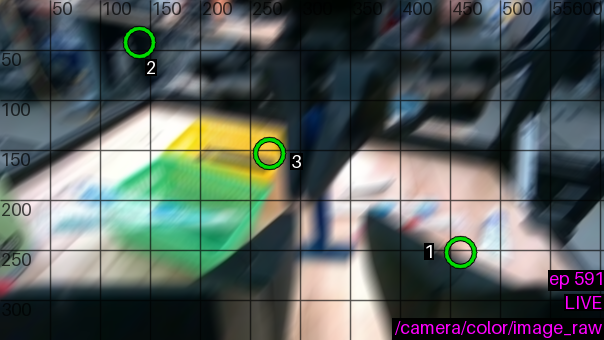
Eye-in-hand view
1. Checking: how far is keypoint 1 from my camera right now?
15.4 inches
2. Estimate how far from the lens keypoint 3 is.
19.5 inches
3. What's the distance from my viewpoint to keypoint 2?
96.8 inches
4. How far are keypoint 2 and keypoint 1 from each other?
111.3 inches
